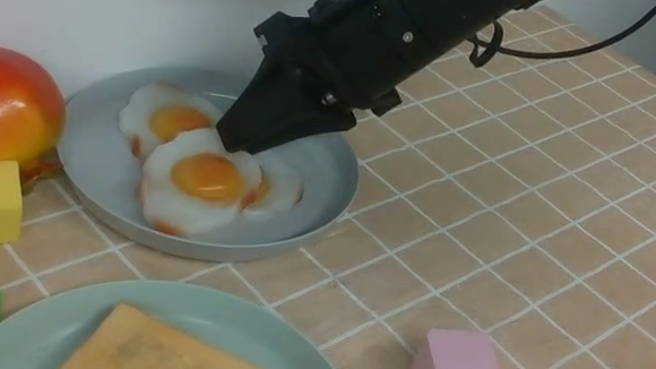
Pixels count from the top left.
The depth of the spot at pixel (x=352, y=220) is 0.640 m.
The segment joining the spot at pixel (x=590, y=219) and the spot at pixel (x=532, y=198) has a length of 0.042 m.
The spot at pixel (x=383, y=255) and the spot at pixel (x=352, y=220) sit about 0.035 m from each other.
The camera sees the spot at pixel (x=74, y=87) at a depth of 0.649 m.
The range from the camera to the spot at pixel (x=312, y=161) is 0.657 m.
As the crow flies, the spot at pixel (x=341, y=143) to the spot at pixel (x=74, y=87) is 0.172 m.
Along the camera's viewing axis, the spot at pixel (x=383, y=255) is 0.617 m out.
